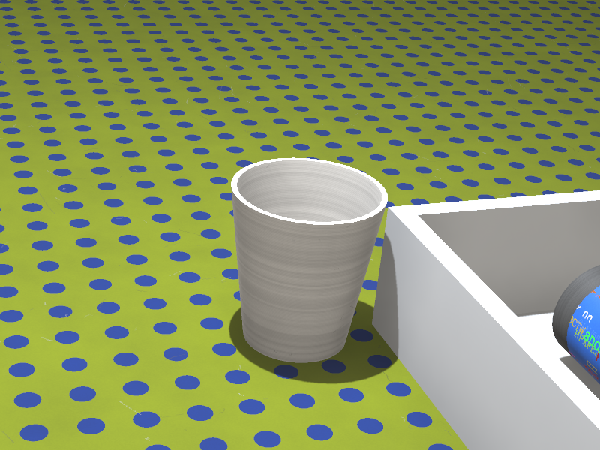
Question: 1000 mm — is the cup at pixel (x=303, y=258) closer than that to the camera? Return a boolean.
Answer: true

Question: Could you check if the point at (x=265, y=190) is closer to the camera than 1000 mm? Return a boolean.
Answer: true

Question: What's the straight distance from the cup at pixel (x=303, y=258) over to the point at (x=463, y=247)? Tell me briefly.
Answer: 111 mm

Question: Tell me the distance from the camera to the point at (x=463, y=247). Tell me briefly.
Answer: 637 mm.

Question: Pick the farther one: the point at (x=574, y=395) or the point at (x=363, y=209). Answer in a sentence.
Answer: The point at (x=363, y=209) is more distant.

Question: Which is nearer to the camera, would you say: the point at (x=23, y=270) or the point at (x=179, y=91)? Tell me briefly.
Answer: Looks like the point at (x=23, y=270).

